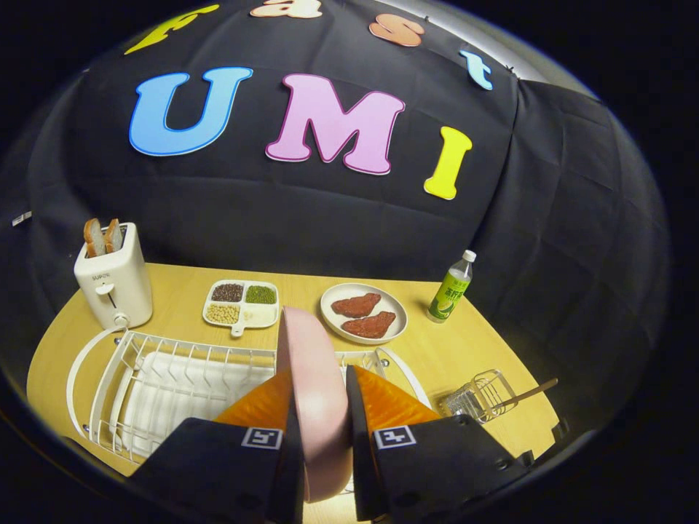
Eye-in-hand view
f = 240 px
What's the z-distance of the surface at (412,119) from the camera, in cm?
57.1
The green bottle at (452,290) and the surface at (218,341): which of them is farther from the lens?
green bottle at (452,290)
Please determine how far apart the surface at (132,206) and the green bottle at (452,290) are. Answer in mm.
848
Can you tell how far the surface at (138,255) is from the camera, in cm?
33.3
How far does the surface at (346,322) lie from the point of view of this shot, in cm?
46.6
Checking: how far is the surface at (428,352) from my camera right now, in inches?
17.8
